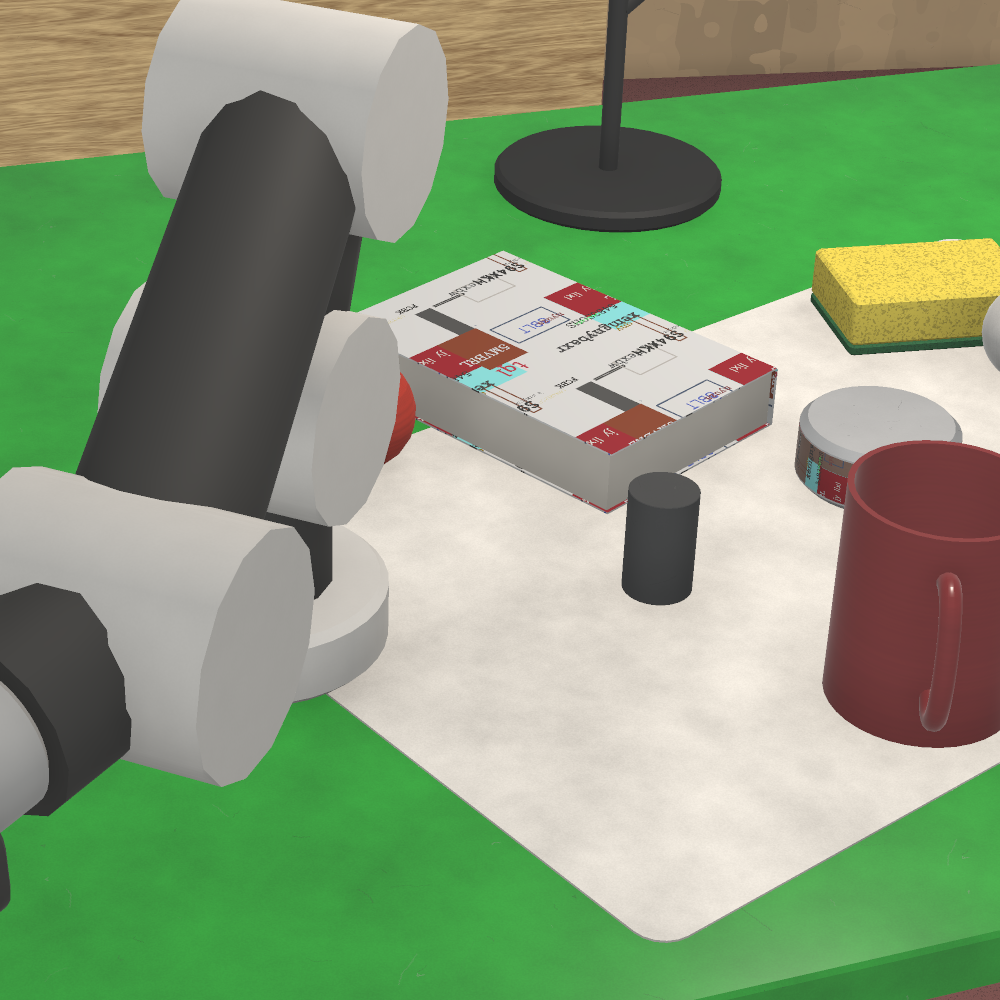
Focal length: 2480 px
From the camera, the book at pixel x=570, y=379 is more distant than the spot at pixel x=481, y=865 by 0.29 m.
A straight line from the spot at pixel x=923, y=735 to the cylinder at pixel x=660, y=538 would be 0.16 m long.
The distance from the camera to the cylinder at pixel x=660, y=538 is 1.18 m.
